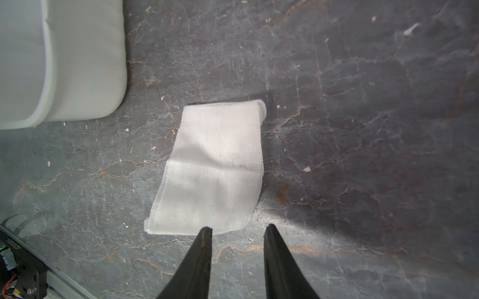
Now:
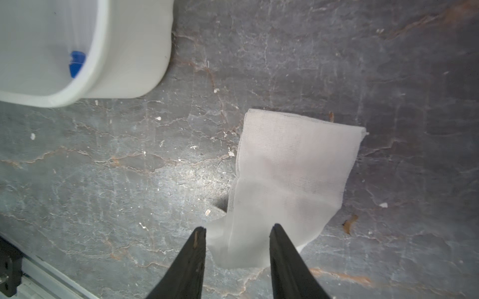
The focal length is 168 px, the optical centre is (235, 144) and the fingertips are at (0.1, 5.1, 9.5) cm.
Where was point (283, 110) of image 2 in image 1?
[211, 101]
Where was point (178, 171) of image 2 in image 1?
[145, 171]
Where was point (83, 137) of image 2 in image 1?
[80, 157]
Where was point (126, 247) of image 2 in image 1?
[116, 248]
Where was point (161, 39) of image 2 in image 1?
[113, 67]
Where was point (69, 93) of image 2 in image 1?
[35, 116]
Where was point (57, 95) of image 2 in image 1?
[29, 118]
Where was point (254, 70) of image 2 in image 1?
[185, 75]
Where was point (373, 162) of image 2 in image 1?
[288, 130]
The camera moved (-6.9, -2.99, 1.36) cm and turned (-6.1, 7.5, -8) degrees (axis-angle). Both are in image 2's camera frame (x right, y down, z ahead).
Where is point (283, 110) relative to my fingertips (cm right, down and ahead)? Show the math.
Match in image 1: (211, 101)
Lens distortion: small
Without the rotation = (211, 101) rotated by (6.1, -7.5, 8) degrees = (195, 75)
Shift in x = 195 − 283 = -88 px
Pixels from centre = 195 − 235 = -40 px
Depth = (focal length × move right − pixels from centre × move ahead) ÷ shift = (168 × (-6.9) − (-40) × 1.36) ÷ (-88) = (-1159.2 − (-54.4)) ÷ (-88) = -1104.8 ÷ (-88) = 12.6 cm
Right of the camera = (x − centre x) × depth ÷ focal length = (283 − 235) × 12.6 ÷ 168 = 3.6 cm
Down from the camera = (y − centre y) × depth ÷ focal length = (110 − 144) × 12.6 ÷ 168 = -2.5 cm
From the fingertips = (right, down, depth) − fingertips = (3.6, -2.5, 12.6) − (0.1, 5.1, 9.5) = (3.5, -7.6, 3.1) cm
Between the fingers? no
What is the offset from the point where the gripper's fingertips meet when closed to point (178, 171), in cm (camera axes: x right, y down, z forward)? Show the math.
Match in image 1: (145, 171)
Lens distortion: small
Without the rotation = (145, 171) rotated by (6.1, -7.5, 8) degrees = (113, 139)
Shift in x = 113 − 178 = -65 px
Pixels from centre = 113 − 235 = -122 px
Depth = (focal length × move right − pixels from centre × move ahead) ÷ shift = (168 × (-6.9) − (-122) × 1.36) ÷ (-65) = (-1159.2 − (-165.92)) ÷ (-65) = -993.28 ÷ (-65) = 15.3 cm
Right of the camera ≈ -5.2 cm
Down from the camera ≈ 2.2 cm
From the fingertips = (right, down, depth) − fingertips = (-5.2, 2.2, 15.3) − (0.1, 5.1, 9.5) = (-5.3, -2.9, 5.8) cm
Between the fingers? no
